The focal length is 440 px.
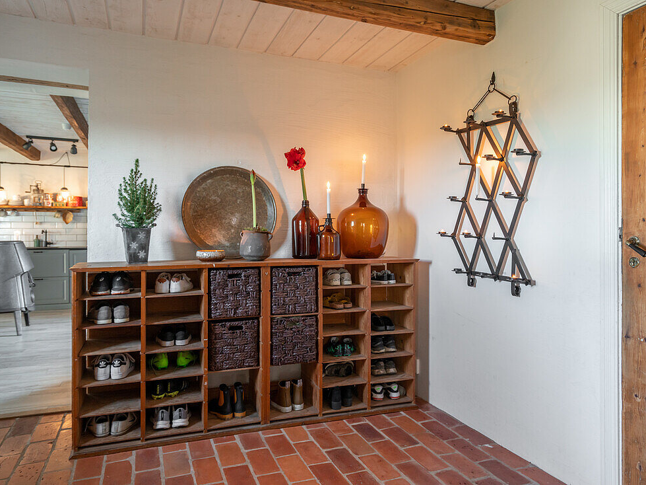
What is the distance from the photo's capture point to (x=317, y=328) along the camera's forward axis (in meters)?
2.84

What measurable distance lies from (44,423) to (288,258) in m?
1.83

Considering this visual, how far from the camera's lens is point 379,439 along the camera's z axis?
2579 millimetres

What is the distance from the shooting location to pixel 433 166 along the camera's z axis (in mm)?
3055

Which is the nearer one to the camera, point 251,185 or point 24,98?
point 251,185

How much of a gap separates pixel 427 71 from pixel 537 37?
921 millimetres

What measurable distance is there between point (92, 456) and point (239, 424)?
80 cm

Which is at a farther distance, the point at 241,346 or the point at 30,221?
the point at 30,221

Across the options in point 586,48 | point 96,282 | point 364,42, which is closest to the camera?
point 586,48

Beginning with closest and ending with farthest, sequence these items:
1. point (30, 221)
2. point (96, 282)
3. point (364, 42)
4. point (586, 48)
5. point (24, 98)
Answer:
1. point (586, 48)
2. point (96, 282)
3. point (364, 42)
4. point (24, 98)
5. point (30, 221)

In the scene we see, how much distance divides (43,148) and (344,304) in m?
6.20

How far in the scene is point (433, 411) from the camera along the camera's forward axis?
9.84 feet

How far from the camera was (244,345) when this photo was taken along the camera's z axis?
2.67m

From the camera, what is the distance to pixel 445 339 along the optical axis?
297 centimetres

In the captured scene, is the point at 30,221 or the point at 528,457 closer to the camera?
the point at 528,457

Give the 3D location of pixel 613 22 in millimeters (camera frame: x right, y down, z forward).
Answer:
(1226, -930, 1924)

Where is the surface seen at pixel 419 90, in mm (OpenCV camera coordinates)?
(691, -1087, 3205)

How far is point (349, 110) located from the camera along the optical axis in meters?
3.36

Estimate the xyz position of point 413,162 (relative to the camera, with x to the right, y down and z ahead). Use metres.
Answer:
(0.66, -0.59, 3.28)

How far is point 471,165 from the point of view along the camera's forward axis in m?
2.68

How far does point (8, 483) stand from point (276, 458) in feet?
4.12

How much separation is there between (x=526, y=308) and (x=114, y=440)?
91.3 inches

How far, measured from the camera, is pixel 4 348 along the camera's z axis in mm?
4386
